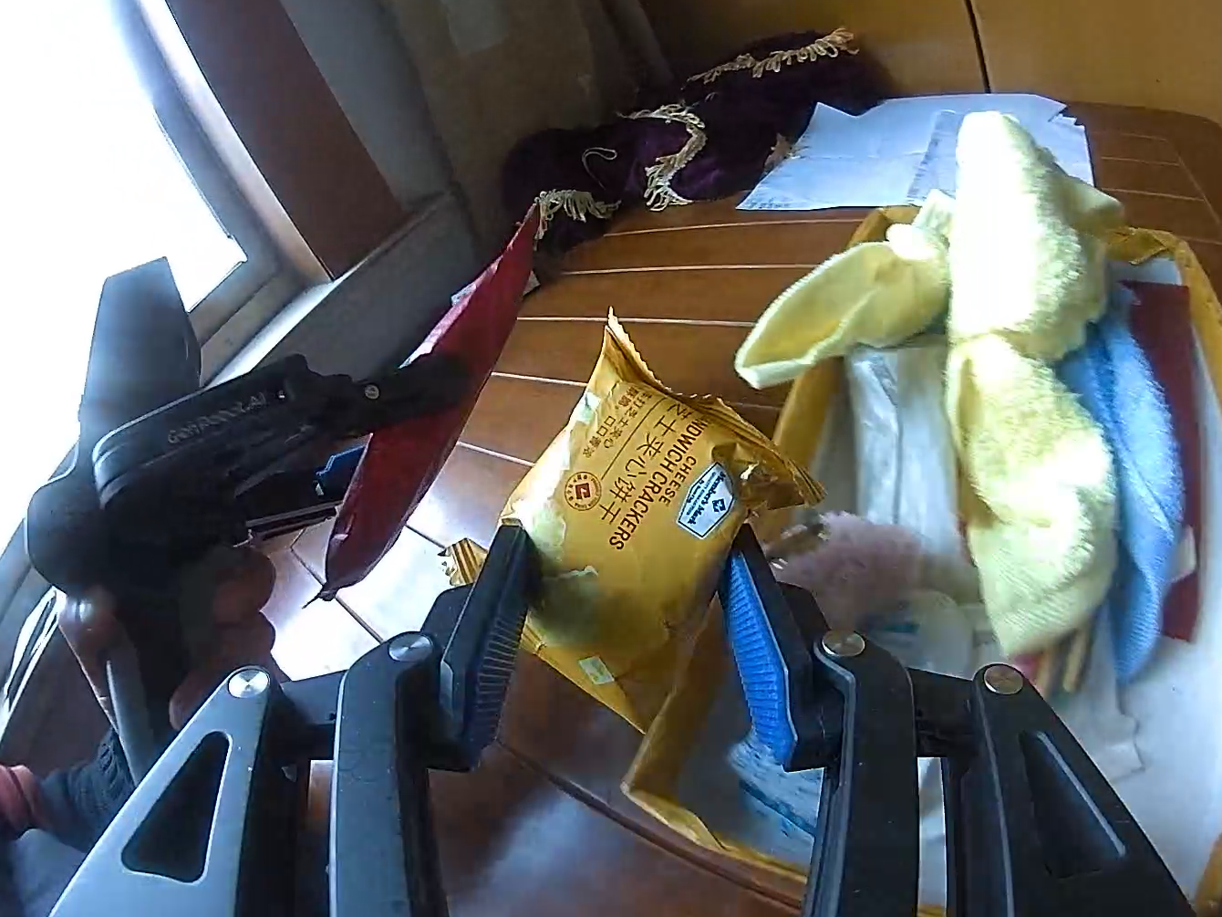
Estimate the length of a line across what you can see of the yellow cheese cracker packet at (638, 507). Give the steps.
Real size ≈ 6.7 cm
Opposite edges: (530, 649), (720, 400)
Apparent size = √((720 - 530)² + (649 - 400)²) = 313 px
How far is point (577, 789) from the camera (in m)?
0.165
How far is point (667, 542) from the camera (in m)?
0.102
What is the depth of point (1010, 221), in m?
0.143
